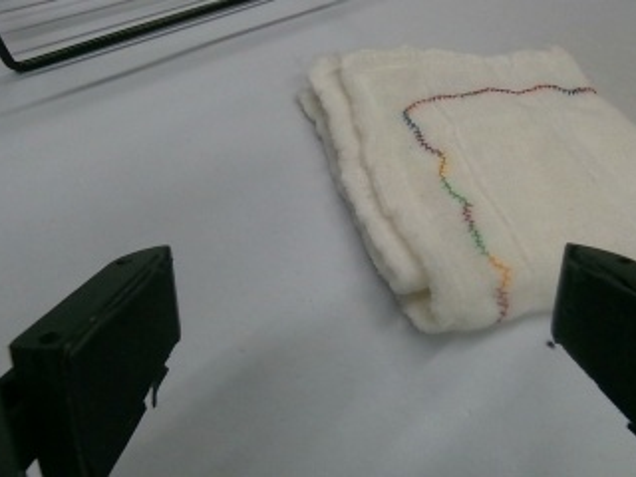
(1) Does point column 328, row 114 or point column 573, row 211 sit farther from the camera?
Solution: Point column 328, row 114
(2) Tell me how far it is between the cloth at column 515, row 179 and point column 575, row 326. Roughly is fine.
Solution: About 10 cm
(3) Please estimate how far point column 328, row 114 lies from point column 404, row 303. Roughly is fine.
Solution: About 9 cm
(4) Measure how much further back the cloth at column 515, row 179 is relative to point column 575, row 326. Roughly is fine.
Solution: About 9 cm
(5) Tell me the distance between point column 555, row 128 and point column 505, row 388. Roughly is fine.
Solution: About 12 cm
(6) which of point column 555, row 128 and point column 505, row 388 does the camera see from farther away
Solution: Point column 555, row 128
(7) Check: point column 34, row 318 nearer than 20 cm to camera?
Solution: Yes
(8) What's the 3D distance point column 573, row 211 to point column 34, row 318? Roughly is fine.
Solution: About 19 cm
